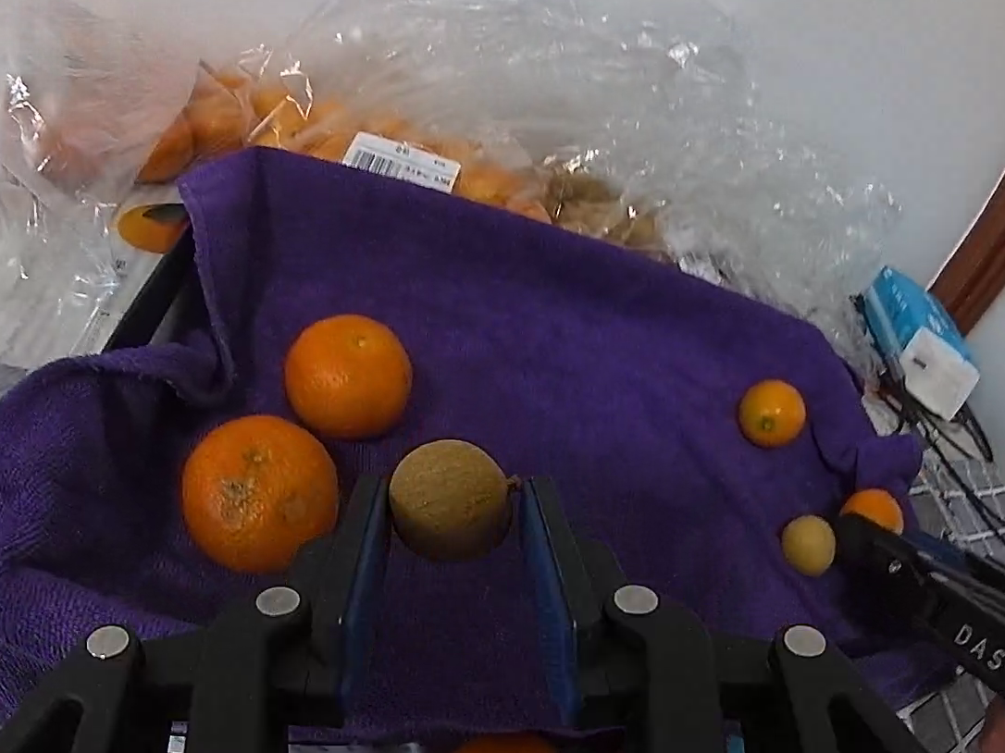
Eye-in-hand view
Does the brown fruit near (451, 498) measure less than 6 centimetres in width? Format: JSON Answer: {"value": true}
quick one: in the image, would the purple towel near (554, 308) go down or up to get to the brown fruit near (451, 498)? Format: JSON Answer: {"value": "down"}
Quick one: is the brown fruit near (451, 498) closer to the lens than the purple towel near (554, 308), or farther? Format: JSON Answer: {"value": "closer"}
